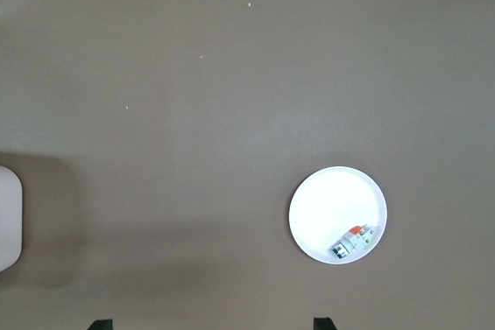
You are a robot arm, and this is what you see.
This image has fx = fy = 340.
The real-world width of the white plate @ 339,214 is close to 18.6 centimeters.
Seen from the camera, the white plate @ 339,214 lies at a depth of 64.6 centimeters.
